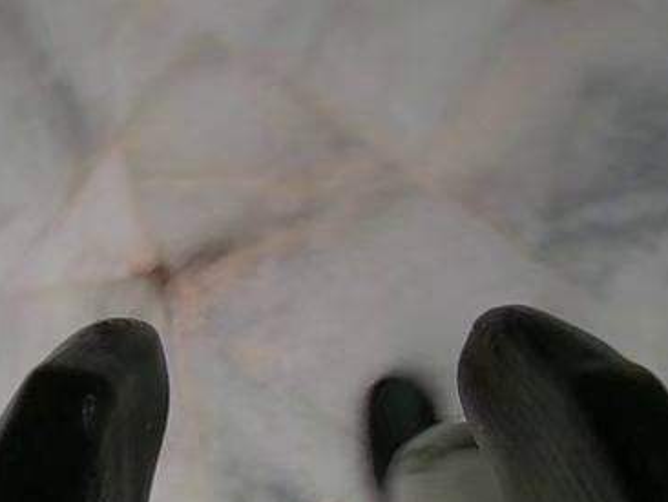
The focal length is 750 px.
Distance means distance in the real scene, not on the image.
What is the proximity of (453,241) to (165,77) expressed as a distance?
338 millimetres

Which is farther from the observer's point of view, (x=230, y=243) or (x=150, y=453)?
(x=230, y=243)

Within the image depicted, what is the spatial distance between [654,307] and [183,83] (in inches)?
19.46

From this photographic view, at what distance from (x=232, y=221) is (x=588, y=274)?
0.327 m

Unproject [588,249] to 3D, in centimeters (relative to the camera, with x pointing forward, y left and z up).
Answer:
(69.4, -22.7, 0.1)

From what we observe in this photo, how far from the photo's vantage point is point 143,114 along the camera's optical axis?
0.754 metres

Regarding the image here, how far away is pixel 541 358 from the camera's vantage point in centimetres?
8.4

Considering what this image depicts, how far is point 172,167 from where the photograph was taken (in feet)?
2.397

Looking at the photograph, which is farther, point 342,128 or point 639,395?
point 342,128

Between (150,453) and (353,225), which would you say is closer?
(150,453)

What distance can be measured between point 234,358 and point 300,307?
0.078 meters

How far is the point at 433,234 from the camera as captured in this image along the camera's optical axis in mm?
699

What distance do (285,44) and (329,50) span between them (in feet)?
0.149

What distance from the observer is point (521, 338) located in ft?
0.295

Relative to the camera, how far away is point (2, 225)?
74.1 centimetres

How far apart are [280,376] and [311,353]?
36 mm

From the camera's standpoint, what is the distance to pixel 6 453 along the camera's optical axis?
0.061 meters

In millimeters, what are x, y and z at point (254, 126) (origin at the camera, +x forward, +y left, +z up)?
(735, 79, 121)

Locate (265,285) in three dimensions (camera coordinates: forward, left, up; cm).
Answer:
(69.8, 6.5, -3.3)

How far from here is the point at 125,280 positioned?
70.8 cm

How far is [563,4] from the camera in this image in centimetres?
83.9
